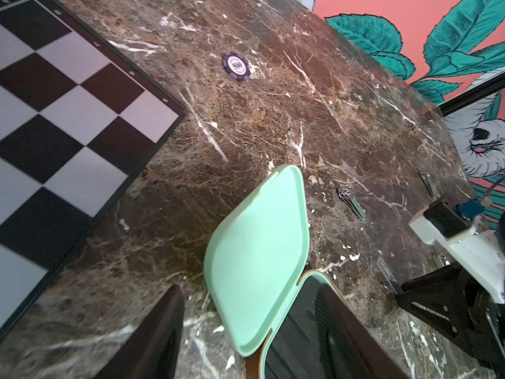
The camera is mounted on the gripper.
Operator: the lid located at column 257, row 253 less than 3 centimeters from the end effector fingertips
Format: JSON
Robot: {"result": false}
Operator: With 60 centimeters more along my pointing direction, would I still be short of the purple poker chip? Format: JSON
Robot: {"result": false}
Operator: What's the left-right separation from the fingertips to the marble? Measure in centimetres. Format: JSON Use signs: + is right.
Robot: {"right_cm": 12}
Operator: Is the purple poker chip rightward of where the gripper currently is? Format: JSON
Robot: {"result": false}
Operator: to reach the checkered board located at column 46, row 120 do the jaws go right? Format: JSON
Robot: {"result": false}
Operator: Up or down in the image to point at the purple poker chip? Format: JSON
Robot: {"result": "up"}
